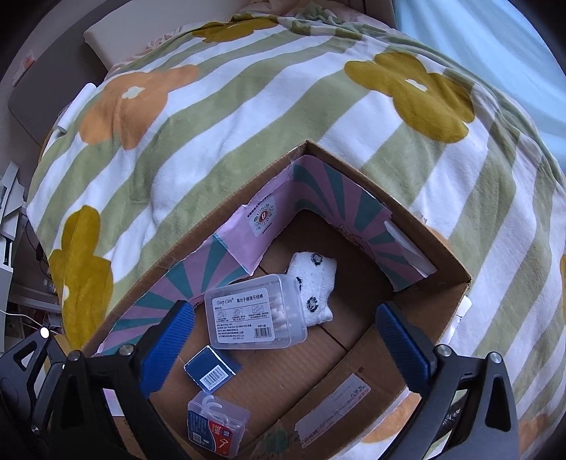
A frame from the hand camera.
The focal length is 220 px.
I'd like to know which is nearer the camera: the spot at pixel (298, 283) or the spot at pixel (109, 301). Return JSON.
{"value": "spot at pixel (298, 283)"}
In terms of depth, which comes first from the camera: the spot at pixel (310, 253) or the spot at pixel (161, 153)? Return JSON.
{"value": "spot at pixel (310, 253)"}
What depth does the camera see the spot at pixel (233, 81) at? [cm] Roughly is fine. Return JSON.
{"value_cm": 30}
